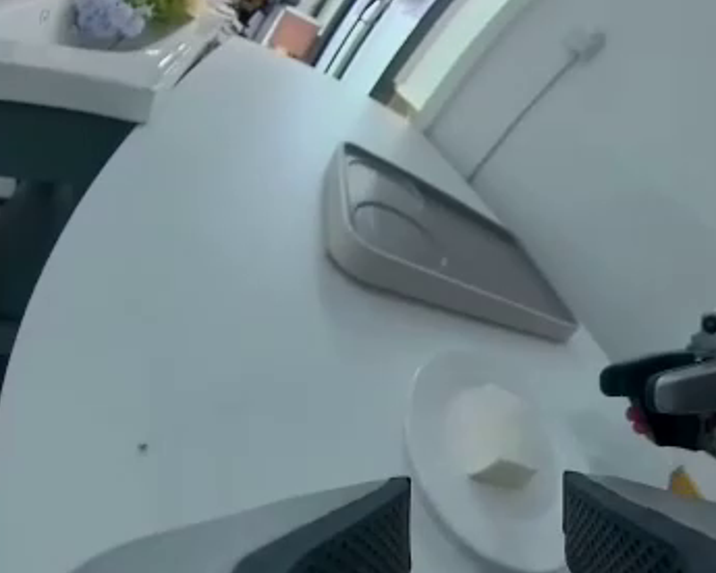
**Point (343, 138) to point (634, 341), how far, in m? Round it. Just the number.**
0.66

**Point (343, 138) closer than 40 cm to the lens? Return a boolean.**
False

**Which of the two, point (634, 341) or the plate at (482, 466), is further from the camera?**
point (634, 341)

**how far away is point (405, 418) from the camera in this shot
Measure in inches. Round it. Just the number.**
7

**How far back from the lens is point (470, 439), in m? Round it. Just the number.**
0.16

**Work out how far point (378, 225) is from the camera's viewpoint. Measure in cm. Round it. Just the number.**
28

